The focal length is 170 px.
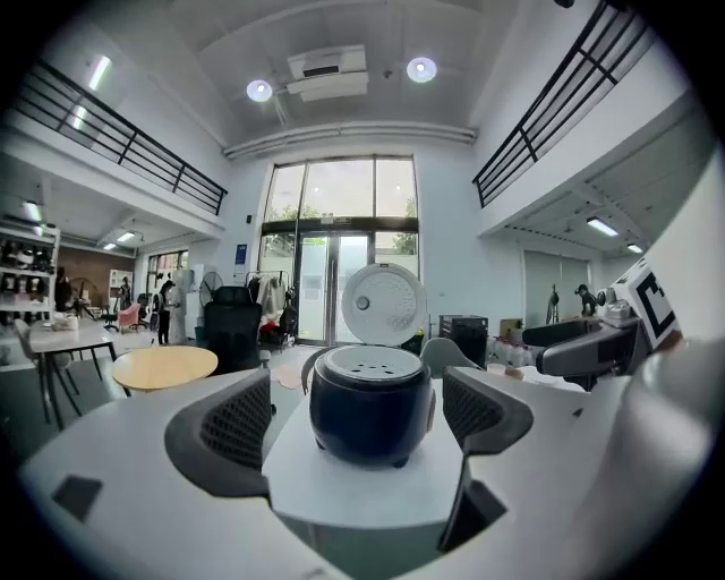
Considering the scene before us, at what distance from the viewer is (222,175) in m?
4.165

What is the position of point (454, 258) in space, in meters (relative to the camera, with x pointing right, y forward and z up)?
(2.176, 3.744, 0.658)

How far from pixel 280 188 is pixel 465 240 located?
5501 millimetres

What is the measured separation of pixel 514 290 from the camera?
353.6 centimetres

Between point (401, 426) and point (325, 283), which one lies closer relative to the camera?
point (401, 426)

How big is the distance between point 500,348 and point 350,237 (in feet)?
13.978

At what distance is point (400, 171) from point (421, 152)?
860 millimetres

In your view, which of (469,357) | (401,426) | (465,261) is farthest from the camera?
(465,261)

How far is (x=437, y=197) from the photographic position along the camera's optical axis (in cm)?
389.3

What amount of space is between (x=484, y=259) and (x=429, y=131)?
373.9cm

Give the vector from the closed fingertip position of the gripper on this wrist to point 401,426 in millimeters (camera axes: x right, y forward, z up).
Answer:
(66, 158, -210)

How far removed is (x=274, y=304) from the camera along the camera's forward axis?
3.763m

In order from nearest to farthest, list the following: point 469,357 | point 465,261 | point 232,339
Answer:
point 232,339 → point 469,357 → point 465,261

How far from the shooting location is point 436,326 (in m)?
3.450

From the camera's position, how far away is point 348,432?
26.7 cm

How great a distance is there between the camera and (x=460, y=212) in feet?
12.476

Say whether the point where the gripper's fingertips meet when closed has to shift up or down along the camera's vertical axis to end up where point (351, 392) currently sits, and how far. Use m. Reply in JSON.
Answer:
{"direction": "down", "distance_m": 0.140}

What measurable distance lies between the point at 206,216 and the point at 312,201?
3031mm

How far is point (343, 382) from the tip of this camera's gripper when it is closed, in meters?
0.241

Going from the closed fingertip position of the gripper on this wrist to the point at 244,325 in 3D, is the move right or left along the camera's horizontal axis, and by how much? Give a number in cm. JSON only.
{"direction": "left", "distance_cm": 118.6}

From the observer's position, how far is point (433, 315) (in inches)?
145.27

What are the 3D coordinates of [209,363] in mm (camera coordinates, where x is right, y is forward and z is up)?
(-959, 818, -479)

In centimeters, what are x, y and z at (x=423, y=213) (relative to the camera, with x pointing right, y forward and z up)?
(149.0, 390.7, 179.7)

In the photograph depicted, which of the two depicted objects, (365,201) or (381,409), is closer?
(381,409)

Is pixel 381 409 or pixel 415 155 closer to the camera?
pixel 381 409

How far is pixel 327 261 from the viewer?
14.061 ft

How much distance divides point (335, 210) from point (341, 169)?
143.1 centimetres
